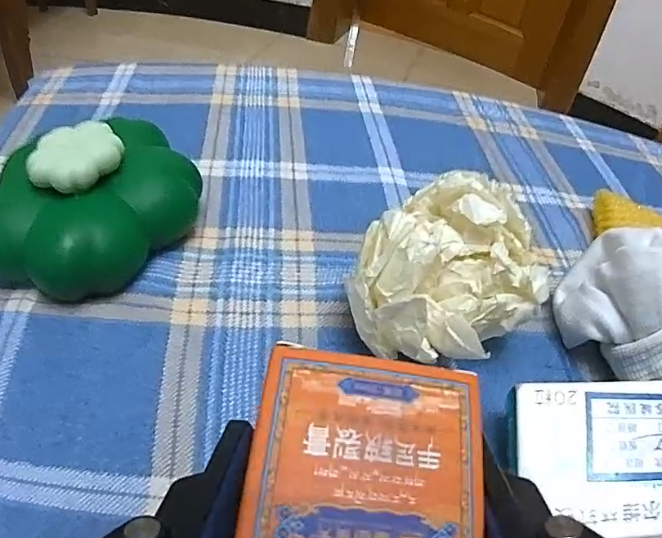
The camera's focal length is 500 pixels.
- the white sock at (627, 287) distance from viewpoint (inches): 6.2
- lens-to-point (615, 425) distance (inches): 4.9
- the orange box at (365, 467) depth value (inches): 3.3
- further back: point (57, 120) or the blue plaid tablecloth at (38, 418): point (57, 120)
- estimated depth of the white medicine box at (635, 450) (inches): 4.7
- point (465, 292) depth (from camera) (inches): 6.0
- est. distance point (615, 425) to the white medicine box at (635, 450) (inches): 0.4
